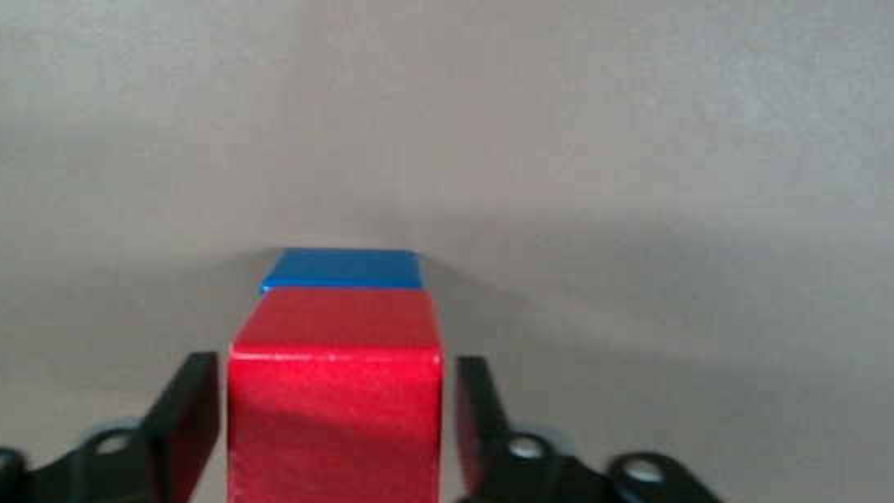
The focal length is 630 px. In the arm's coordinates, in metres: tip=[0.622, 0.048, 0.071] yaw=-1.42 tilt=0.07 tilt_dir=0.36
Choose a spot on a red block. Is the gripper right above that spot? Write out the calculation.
Red block: pixel (334, 435)
Spot straight below the gripper: (342, 388)
Gap right in the picture ≈ 0.000 m
Gap up in the picture ≈ 0.001 m
Picture right, in the arm's axes = (cos(yaw), sin(yaw)) = (cos(-1.42), sin(-1.42)) = (0.150, -0.989)
Picture up, in the arm's axes = (-sin(yaw), cos(yaw)) = (0.989, 0.150)
Move = gap right × picture right + gap up × picture up = 0.000 × (0.150, -0.989) + 0.001 × (0.989, 0.150) = (0.001, 0.000) m
Target = tip + move = (0.622, 0.048) + (0.001, 0.000) = (0.623, 0.048) m
Distance to move = √(0.001² + 0.000²) = 0.001 m
Lined up (within 0.02 m)? 0.001 < 0.02, so yes
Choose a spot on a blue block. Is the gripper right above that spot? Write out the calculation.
Blue block: pixel (344, 267)
Spot straight below the gripper: (342, 388)
Gap right in the picture ≈ -0.003 m
Gap up in the picture ≈ 0.022 m
Picture right, in the arm's axes = (cos(yaw), sin(yaw)) = (cos(-1.42), sin(-1.42)) = (0.150, -0.989)
Picture up, in the arm's axes = (-sin(yaw), cos(yaw)) = (0.989, 0.150)
Move = gap right × picture right + gap up × picture up = -0.003 × (0.150, -0.989) + 0.022 × (0.989, 0.150) = (0.021, 0.006) m
Target = tip + move = (0.622, 0.048) + (0.021, 0.006) = (0.643, 0.054) m
Distance to move = √(0.021² + 0.006²) = 0.022 m
Lined up (within 0.02 m)? 0.022 ≥ 0.02, so no
